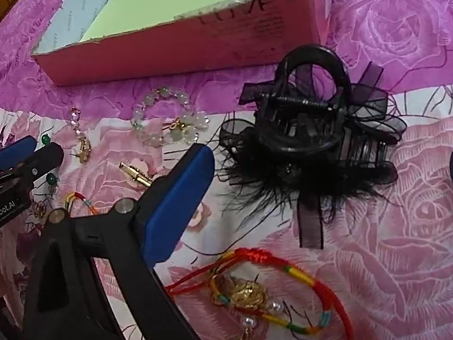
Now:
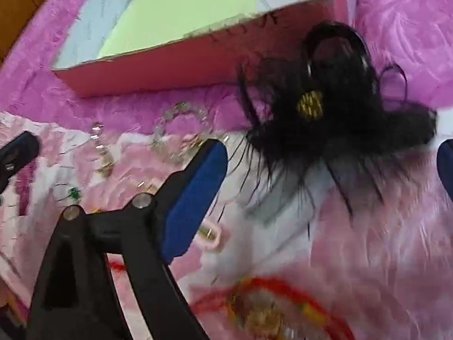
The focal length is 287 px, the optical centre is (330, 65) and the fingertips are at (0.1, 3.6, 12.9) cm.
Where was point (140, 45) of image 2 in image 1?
[126, 28]
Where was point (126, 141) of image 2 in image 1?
[106, 126]
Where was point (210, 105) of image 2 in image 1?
[192, 90]
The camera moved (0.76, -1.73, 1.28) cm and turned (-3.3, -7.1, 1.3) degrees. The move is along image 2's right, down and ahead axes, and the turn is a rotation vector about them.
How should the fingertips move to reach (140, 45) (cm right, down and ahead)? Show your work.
Same point in image 1: (126, 28)
Lens distortion: too large to triangulate
Depth ≈ 22.4 cm
Right of the camera ≈ -17.7 cm
Down from the camera ≈ -1.8 cm
From the fingertips = (right, down, depth) - fingertips = (-17.7, -1.8, 22.4) - (0.1, 3.6, 12.9) = (-17.8, -5.4, 9.5) cm
Between the fingers? no
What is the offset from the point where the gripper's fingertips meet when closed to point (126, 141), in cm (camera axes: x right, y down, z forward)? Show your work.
Same point in image 1: (106, 126)
Lens distortion: too large to triangulate
Depth ≈ 16.3 cm
Right of the camera ≈ -14.7 cm
Down from the camera ≈ 5.5 cm
From the fingertips = (right, down, depth) - fingertips = (-14.7, 5.5, 16.3) - (0.1, 3.6, 12.9) = (-14.8, 1.9, 3.4) cm
Between the fingers? no
